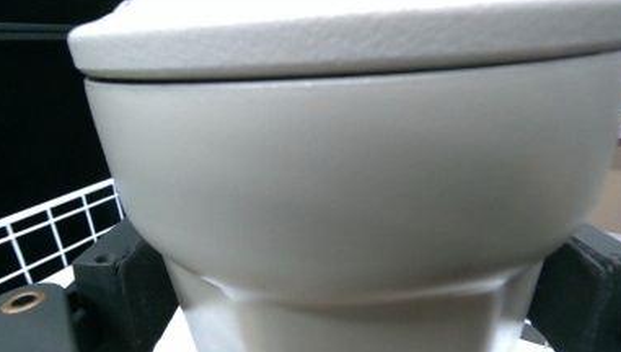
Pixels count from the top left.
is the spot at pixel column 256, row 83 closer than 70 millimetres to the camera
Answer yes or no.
Yes.
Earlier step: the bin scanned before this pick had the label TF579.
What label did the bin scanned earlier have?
TF579
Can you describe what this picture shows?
A smooth, pale object with rounded sides and what looks like a lid fills most of the view. Dark gripper parts can be seen at the lower left and right. There is a wire grid in the background on the left, and the area behind it is very dark.
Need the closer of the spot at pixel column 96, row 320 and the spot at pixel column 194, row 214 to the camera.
The closer one is the spot at pixel column 194, row 214.
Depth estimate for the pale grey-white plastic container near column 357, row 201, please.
About 44 millimetres from the camera.
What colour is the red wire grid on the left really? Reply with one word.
White
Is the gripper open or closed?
Open, with an object between its fingers
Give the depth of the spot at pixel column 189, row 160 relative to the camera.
Looks like 47 millimetres.
